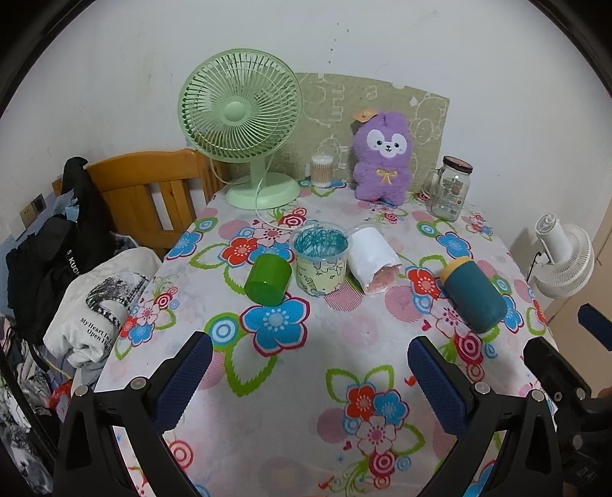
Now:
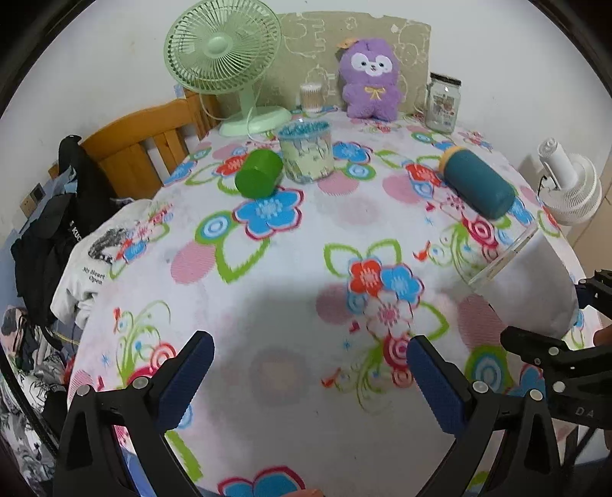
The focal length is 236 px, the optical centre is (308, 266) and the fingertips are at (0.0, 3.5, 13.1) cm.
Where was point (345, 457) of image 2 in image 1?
out of view
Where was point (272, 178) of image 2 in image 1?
[282, 290]
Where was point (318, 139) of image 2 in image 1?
[337, 260]
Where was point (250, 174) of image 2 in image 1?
[260, 286]
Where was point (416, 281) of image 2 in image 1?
[403, 406]
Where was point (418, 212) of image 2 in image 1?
[414, 332]
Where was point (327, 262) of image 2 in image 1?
[328, 387]
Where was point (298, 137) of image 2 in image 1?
[319, 258]
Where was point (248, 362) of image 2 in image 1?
[258, 467]
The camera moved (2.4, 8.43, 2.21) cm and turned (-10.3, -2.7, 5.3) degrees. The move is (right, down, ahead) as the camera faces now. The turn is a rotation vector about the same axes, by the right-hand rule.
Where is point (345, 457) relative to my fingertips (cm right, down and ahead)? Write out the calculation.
In image 1: out of view, so can't triangulate
Depth by eye ≈ 11.8 cm
Right of the camera ≈ 2.5 cm
Down from the camera ≈ 12.8 cm
Offset = (right, down, depth) − fingertips = (2.5, 12.8, 11.8) − (0.0, 3.5, 13.1) = (2.5, 9.3, -1.3) cm
Would closing now pinch that exact spot? no
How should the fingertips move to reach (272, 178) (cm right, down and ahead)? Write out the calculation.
In image 1: (282, 290)
Lens distortion: too large to triangulate
Depth by eye ≈ 25.8 cm
Right of the camera ≈ -4.2 cm
Down from the camera ≈ -10.3 cm
Offset = (right, down, depth) − fingertips = (-4.2, -10.3, 25.8) − (0.0, 3.5, 13.1) = (-4.2, -13.8, 12.7) cm
Would closing now pinch that exact spot? no
